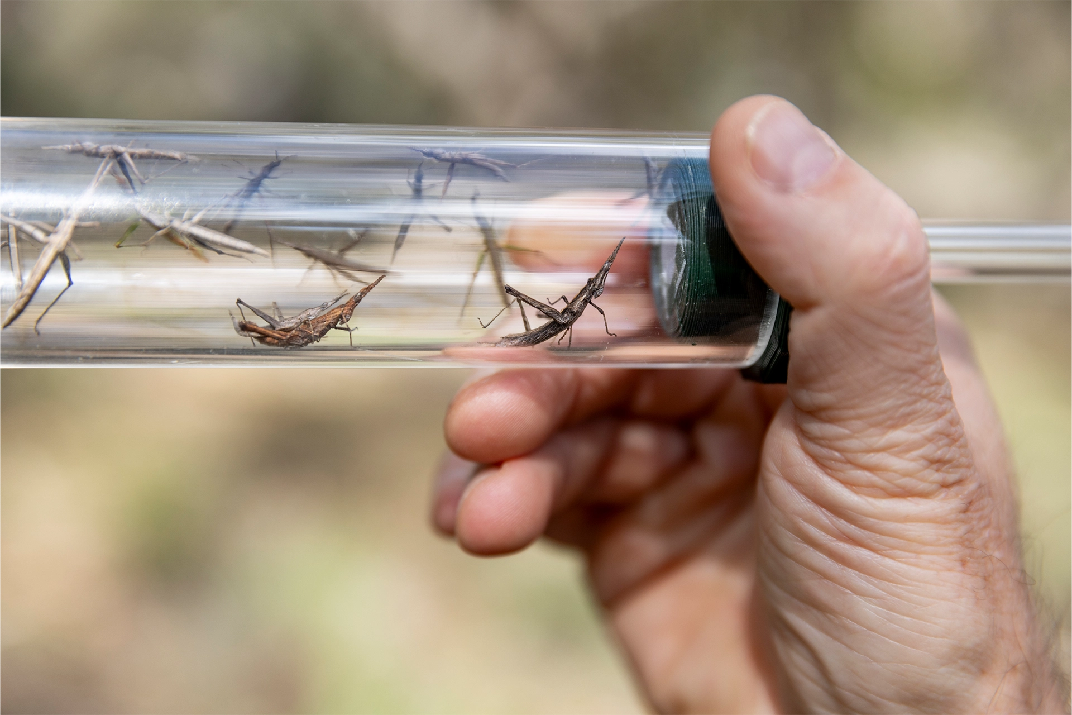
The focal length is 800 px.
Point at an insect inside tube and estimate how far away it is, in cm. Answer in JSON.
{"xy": [301, 322], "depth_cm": 13.6}
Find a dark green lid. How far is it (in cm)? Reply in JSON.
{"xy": [711, 275], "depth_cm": 12.7}
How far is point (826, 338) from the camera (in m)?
0.116
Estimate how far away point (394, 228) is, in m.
0.139
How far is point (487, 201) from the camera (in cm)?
14.1
